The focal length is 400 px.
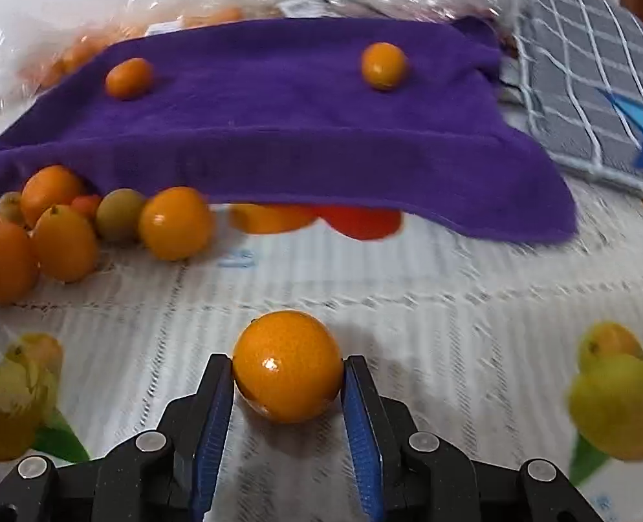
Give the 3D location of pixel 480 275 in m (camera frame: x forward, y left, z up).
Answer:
(0.158, -0.067, -0.006)

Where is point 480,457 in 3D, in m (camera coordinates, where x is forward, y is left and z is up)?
(0.108, -0.051, -0.061)

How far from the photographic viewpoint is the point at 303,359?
0.347 ft

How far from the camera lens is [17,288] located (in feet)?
0.49

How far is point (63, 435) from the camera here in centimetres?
11.5

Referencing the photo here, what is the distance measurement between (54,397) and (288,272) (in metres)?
0.11

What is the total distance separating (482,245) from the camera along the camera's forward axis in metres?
0.17

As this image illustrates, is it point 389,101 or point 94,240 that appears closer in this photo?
point 94,240

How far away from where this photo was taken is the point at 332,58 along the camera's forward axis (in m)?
0.30

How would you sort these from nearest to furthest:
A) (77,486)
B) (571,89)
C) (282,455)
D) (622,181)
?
1. (77,486)
2. (282,455)
3. (622,181)
4. (571,89)

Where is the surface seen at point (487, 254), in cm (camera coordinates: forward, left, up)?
(16.5, -7.3, 0.3)

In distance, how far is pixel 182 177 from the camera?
187 millimetres

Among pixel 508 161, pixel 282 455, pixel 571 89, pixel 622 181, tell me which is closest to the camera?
pixel 282 455

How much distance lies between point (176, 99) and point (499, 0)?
0.30m

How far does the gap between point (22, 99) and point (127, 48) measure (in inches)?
5.87

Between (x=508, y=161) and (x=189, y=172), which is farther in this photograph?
(x=189, y=172)

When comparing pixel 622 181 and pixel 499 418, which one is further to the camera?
pixel 622 181

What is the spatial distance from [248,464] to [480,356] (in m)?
0.09

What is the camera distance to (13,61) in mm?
317

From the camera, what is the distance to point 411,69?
27.8cm

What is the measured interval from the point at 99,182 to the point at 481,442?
0.714 ft

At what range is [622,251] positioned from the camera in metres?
0.16

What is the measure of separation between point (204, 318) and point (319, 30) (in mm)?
275
